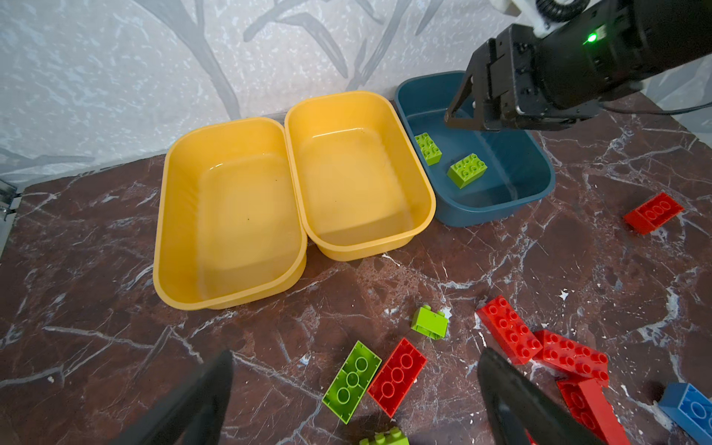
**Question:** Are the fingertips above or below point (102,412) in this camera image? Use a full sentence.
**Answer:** In the camera image, the fingertips are above point (102,412).

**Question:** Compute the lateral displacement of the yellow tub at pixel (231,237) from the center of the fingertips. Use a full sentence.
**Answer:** To be in line with the yellow tub at pixel (231,237), the fingertips should slide 6.7 in to the left.

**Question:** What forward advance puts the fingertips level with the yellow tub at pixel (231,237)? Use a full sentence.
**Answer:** The forward distance from the fingertips along the gripper's pointing direction to the yellow tub at pixel (231,237) is 9.6 in.

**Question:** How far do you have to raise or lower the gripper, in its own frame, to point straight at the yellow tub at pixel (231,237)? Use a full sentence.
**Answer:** The up/down move of the end effector in its own frame that lines it up with the yellow tub at pixel (231,237) is 3.4 in down.

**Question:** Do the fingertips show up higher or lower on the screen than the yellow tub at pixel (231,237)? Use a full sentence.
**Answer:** The fingertips are lower in the picture.

